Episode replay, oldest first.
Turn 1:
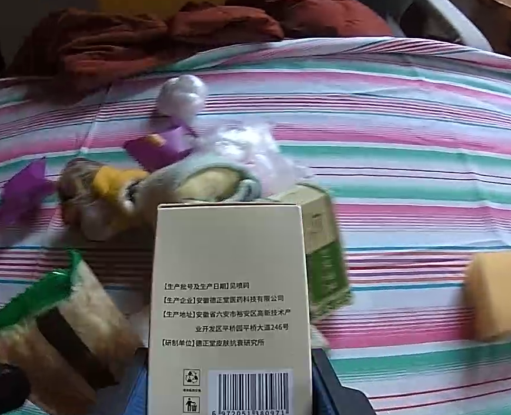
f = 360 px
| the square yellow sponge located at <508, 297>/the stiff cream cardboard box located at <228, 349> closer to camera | the stiff cream cardboard box |
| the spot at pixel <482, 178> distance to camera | 28.6 cm |
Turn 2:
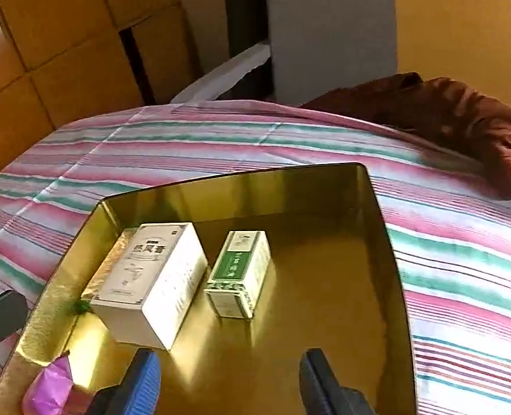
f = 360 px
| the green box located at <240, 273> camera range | 26.8 cm |
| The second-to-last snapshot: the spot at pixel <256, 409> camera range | 9.1 cm |
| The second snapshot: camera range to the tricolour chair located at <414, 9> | 75.6 cm |
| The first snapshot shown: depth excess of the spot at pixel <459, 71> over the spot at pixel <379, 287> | 16.7 cm |
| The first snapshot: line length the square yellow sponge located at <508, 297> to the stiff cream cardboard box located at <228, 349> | 18.7 cm |
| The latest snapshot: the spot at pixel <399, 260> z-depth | 28.9 cm |
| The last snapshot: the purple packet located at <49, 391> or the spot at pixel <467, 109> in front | the purple packet located at <49, 391> |
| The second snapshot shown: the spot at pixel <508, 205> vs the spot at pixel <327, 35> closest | the spot at pixel <508, 205> |
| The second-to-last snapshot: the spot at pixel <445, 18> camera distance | 54.1 cm |
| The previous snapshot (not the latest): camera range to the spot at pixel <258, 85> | 36.3 cm |
